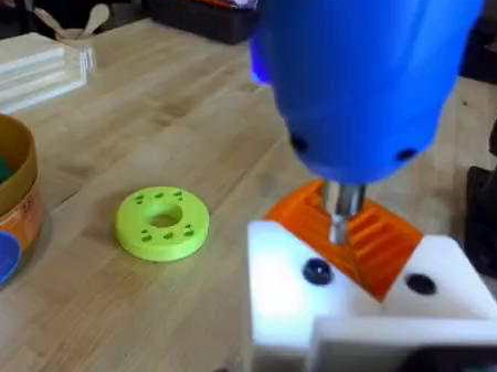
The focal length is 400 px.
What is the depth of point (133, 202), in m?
0.39
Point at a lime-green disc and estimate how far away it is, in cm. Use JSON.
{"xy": [161, 223], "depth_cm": 39.1}
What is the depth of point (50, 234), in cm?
37.6
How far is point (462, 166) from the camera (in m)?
0.56
